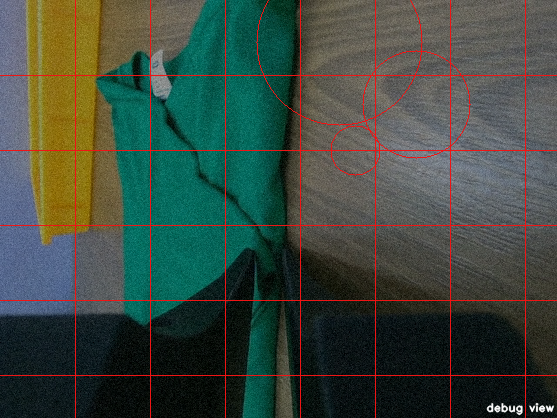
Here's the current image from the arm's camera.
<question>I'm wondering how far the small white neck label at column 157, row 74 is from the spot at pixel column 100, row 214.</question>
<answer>Approximately 29.4 cm.</answer>
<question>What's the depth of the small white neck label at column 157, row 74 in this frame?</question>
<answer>Approximately 22.9 cm.</answer>
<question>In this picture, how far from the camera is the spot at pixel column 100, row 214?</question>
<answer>Approximately 45.8 cm.</answer>
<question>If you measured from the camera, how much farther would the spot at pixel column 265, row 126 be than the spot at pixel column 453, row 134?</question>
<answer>Approximately 4.5 cm.</answer>
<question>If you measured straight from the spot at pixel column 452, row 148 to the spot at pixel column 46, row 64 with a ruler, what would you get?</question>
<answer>Approximately 45.9 cm.</answer>
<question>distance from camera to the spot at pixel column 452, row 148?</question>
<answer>Approximately 9.6 cm.</answer>
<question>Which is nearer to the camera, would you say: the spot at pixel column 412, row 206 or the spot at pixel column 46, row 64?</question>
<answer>The spot at pixel column 412, row 206.</answer>
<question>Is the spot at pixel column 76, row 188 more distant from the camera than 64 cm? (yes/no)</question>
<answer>No.</answer>
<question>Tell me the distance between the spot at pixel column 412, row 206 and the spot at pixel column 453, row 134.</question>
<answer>Approximately 2.4 cm.</answer>
